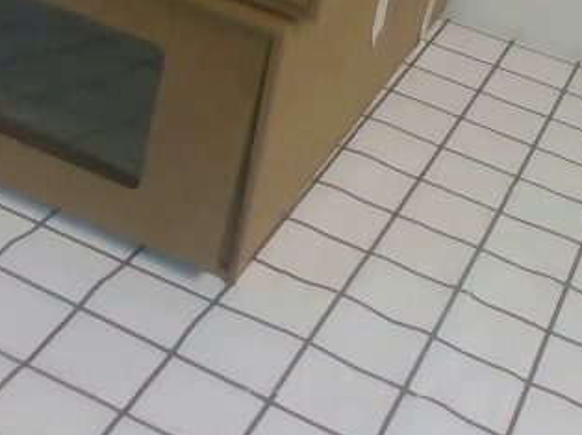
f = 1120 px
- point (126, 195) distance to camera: 52.3 cm.
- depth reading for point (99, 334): 49.4 cm.
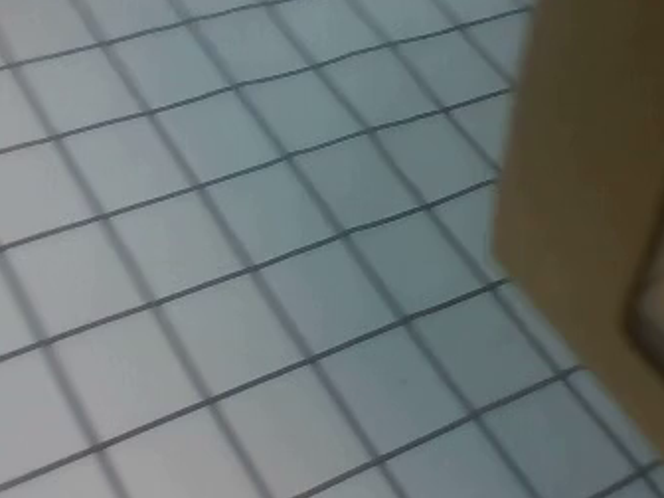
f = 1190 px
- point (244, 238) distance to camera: 46.7 cm.
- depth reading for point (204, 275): 45.3 cm.
